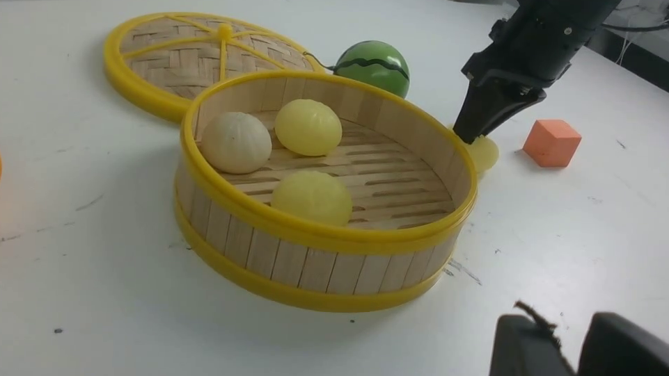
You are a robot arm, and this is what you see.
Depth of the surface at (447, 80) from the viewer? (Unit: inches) approx. 30.0 inches
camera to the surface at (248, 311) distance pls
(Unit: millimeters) approx. 390 millimeters
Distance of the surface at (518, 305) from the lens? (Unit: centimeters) approx. 44.8 centimeters
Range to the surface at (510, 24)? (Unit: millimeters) approx. 486 millimeters
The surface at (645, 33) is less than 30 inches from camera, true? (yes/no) no
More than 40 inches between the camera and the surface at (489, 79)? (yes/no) no
